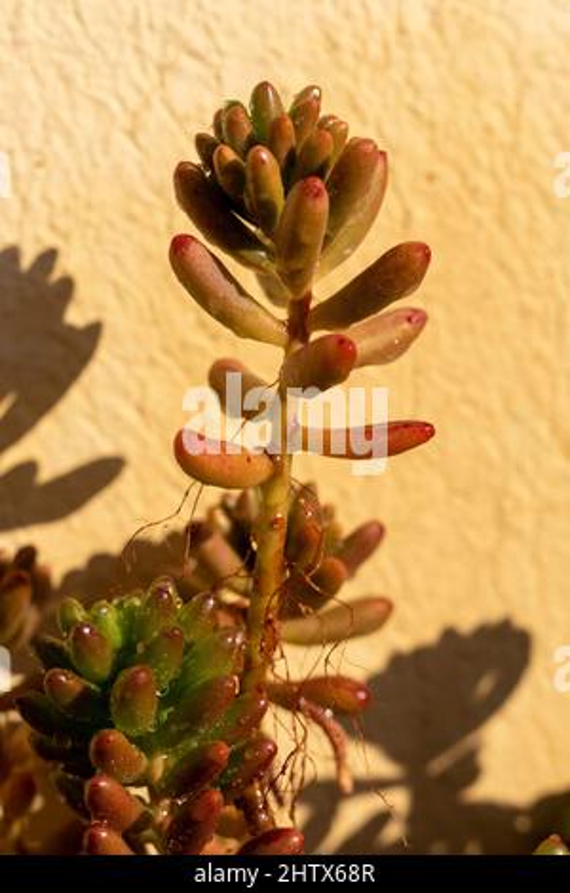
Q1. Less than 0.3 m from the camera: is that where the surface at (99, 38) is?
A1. no

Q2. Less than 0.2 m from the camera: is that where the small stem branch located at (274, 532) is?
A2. no

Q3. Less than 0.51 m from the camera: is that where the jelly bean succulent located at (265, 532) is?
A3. yes

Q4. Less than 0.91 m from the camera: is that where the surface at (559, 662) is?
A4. yes

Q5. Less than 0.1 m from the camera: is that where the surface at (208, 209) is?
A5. no

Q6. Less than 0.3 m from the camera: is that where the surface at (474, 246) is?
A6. no

